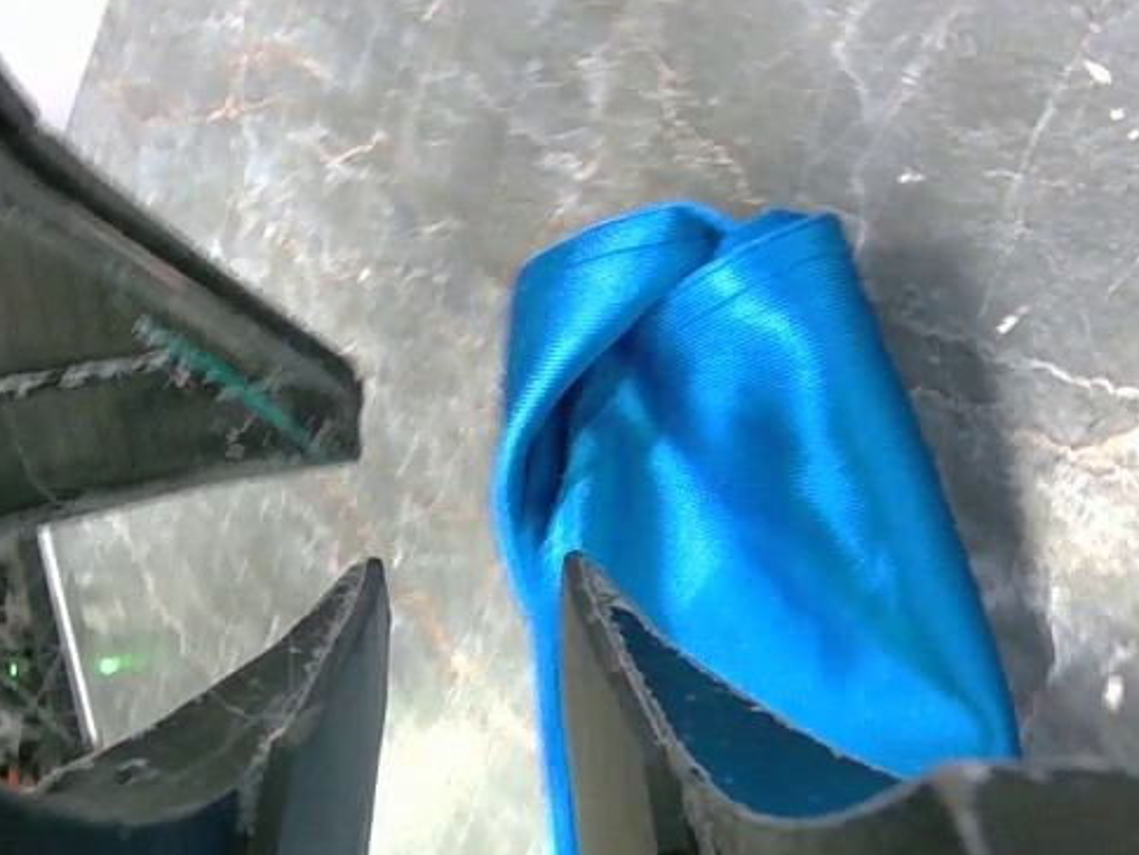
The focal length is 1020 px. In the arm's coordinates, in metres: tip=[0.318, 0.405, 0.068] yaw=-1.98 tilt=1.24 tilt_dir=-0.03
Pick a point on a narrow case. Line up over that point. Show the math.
Narrow case: pixel (738, 513)
Where the gripper would land: (695, 598)
Offset right in the picture ≈ 0.027 m
Offset up in the picture ≈ 0.011 m
Picture right, in the arm's axes = (cos(yaw), sin(yaw)) = (cos(-1.98), sin(-1.98)) = (-0.398, -0.917)
Picture up, in the arm's axes = (-sin(yaw), cos(yaw)) = (0.917, -0.398)
Move = offset right * picture right + offset up * picture up = 0.027 * (-0.398, -0.917) + 0.011 * (0.917, -0.398) = (-0.001, -0.029) m
New position = tip + move = (0.318, 0.405) + (-0.001, -0.029) = (0.317, 0.376) m
Distance to move = sqrt((-0.001)^2 + (-0.029)^2) = 0.029 m
Lined up to begin with (within 0.02 m)? 0.029 >= 0.02, so no
